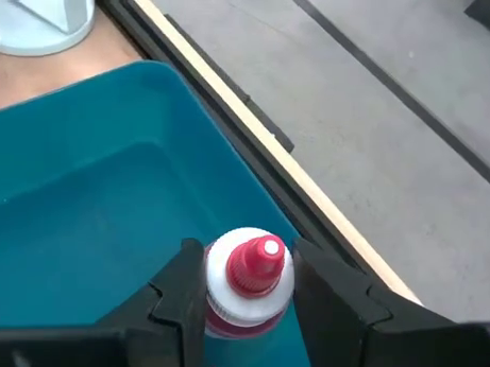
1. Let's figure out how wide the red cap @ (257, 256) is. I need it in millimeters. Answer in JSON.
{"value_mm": 16}
